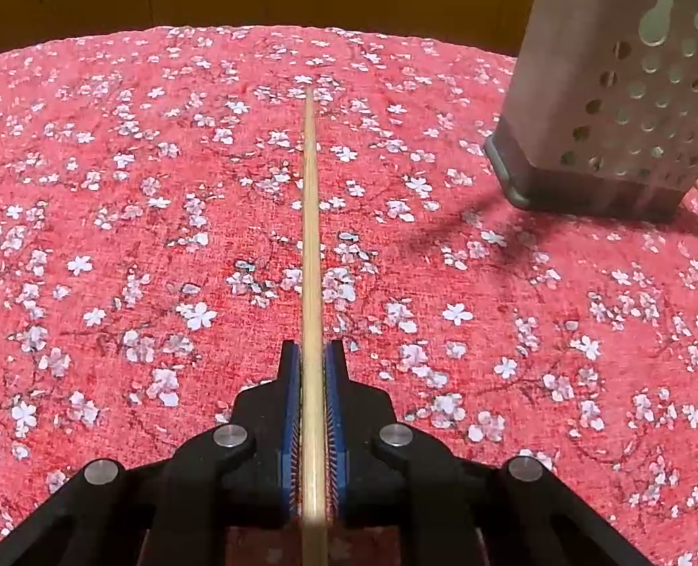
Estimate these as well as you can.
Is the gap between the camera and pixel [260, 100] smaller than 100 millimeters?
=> no
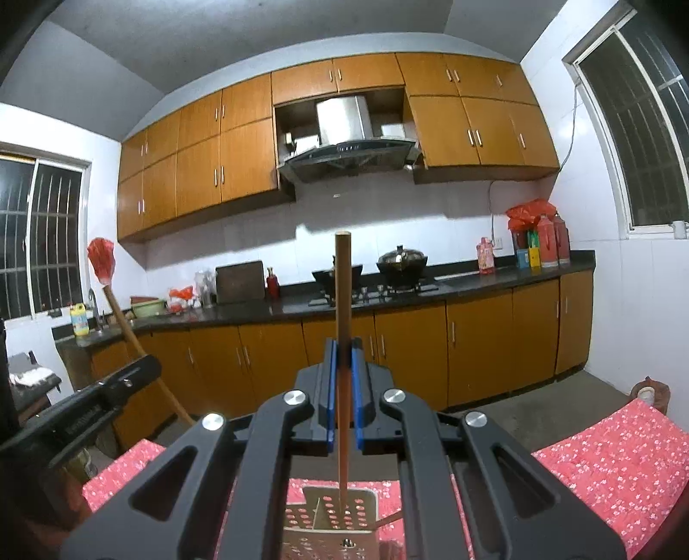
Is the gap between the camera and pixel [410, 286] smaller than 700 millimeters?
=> no
